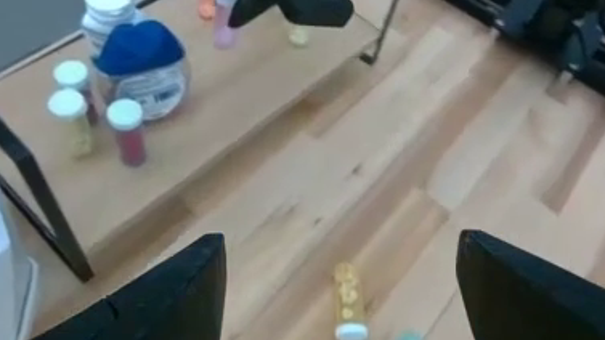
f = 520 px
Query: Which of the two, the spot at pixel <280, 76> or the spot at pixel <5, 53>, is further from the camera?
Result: the spot at pixel <5, 53>
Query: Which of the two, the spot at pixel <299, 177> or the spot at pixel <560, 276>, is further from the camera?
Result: the spot at pixel <299, 177>
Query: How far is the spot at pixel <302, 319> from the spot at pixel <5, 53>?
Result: approximately 1602mm
